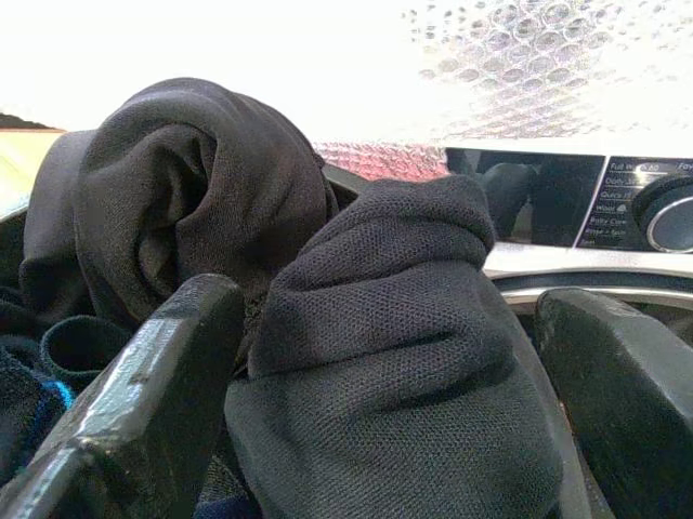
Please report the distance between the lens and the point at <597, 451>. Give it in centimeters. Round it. 8 centimeters
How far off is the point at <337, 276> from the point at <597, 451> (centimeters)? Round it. 6 centimeters
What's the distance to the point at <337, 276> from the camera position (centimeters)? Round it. 10 centimeters
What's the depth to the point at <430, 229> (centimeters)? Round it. 11 centimeters
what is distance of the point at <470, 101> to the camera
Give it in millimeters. 189 millimeters
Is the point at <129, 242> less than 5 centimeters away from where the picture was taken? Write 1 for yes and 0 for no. 0
